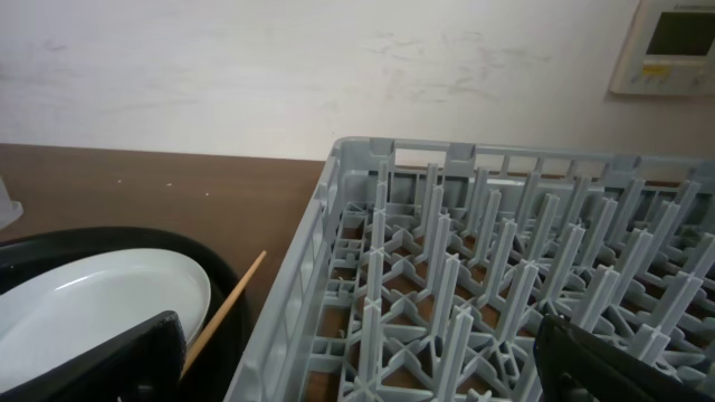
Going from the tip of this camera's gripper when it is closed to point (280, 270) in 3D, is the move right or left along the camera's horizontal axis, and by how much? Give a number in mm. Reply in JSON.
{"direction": "left", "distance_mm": 45}

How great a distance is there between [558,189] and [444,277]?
233mm

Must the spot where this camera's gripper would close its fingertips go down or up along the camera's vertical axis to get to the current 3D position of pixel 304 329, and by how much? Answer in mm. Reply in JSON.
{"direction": "down", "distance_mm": 54}

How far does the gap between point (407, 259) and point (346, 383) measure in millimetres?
151

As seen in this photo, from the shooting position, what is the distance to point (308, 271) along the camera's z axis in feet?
0.854

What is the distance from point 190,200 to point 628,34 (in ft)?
2.143

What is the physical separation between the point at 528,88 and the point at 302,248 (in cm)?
47.2

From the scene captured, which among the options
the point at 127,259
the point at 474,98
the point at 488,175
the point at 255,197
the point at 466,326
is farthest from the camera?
the point at 474,98

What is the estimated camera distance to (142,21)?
21.46 inches

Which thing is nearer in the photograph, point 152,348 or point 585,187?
point 152,348

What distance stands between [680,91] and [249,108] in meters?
0.654

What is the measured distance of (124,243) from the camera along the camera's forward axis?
0.390 m

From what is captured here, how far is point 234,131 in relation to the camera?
61.7 cm

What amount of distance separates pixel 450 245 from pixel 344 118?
0.942 ft

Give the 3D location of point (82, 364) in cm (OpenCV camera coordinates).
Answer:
(-4.9, 3.0, 6.5)

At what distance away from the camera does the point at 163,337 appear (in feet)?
0.281

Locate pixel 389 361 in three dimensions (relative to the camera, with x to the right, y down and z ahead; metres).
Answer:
(0.026, 0.119, 0.268)

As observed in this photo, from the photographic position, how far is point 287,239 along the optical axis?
0.425 meters

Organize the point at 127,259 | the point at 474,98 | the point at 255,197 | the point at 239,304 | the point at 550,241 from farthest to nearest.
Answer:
1. the point at 474,98
2. the point at 255,197
3. the point at 550,241
4. the point at 127,259
5. the point at 239,304

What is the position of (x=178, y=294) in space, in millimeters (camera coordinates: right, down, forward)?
(-161, 85, 329)

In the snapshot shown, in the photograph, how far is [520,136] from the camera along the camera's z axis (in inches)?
22.94

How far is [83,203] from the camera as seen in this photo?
0.485 metres

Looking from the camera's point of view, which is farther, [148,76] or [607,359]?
[148,76]

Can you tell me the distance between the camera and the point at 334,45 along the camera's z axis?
1.773ft

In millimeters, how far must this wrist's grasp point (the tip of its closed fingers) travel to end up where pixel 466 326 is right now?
135

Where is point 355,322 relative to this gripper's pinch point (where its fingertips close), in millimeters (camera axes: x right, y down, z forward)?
(1, 66, 204)

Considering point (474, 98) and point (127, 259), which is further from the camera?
point (474, 98)
